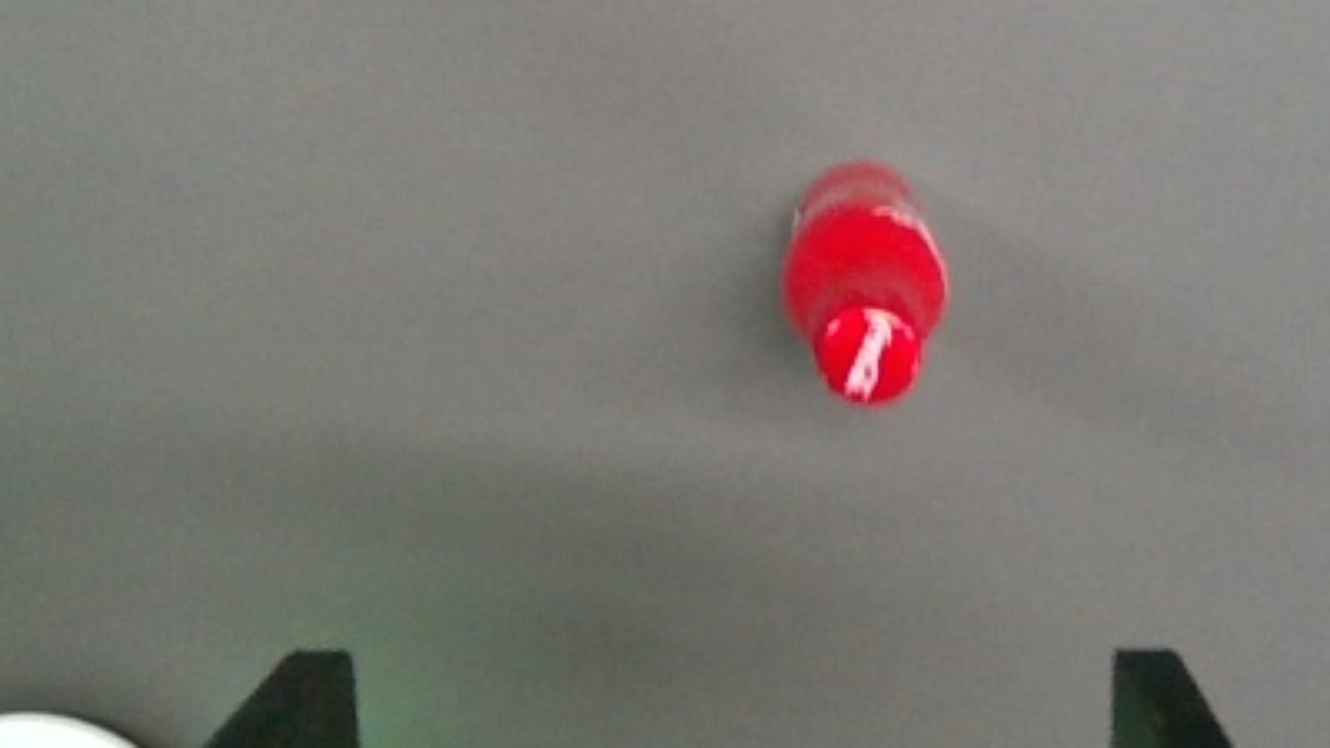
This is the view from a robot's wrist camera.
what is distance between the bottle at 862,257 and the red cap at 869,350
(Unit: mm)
That's roughly 45 mm.
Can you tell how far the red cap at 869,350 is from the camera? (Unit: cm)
Around 32 cm.
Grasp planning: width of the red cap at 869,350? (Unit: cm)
Maybe 3 cm.
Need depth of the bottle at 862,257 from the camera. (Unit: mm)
Around 362 mm.
